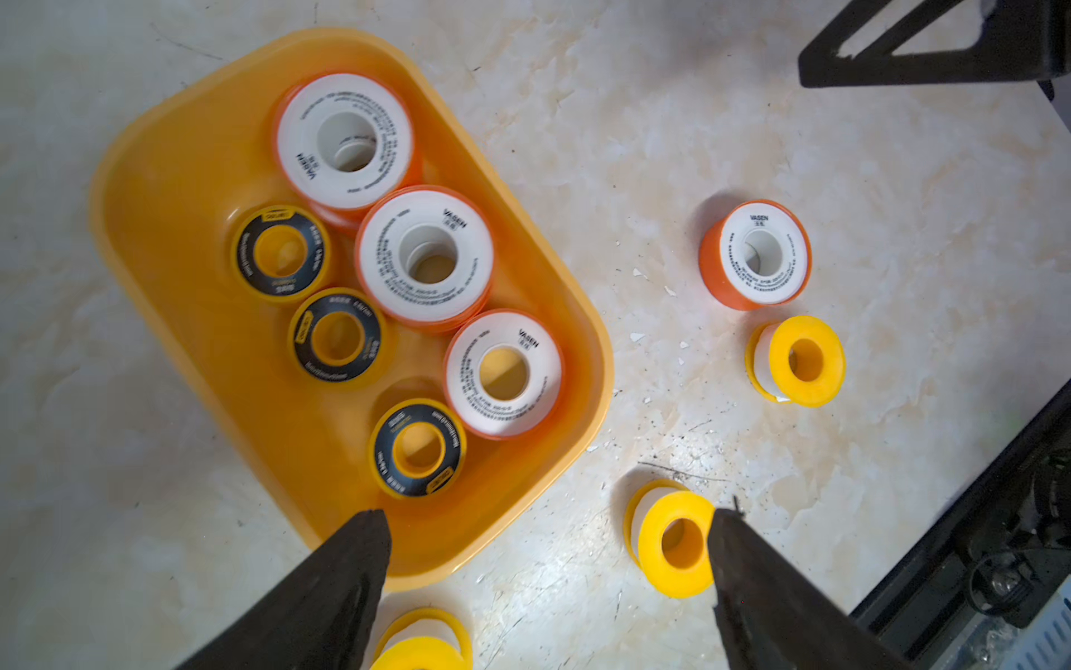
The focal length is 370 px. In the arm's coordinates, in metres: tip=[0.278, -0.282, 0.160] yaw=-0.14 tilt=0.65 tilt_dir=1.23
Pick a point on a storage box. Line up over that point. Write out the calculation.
Storage box: pixel (174, 174)
Where the gripper would land: (507, 454)
Gap right in the picture ≈ -0.173 m
Gap up in the picture ≈ 0.135 m
Picture right, in the arm's axes = (cos(yaw), sin(yaw)) = (cos(-0.14), sin(-0.14)) = (0.990, -0.140)
Picture up, in the arm's axes = (-sin(yaw), cos(yaw)) = (0.140, 0.990)
Move = gap right × picture right + gap up × picture up = -0.173 × (0.990, -0.140) + 0.135 × (0.140, 0.990) = (-0.152, 0.158) m
New position = tip + move = (0.278, -0.282) + (-0.152, 0.158) = (0.126, -0.124) m
Length of the move = √((-0.152)² + 0.158²) = 0.219 m
Lined up before the move (within 0.02 m)? 0.219 ≥ 0.02, so no
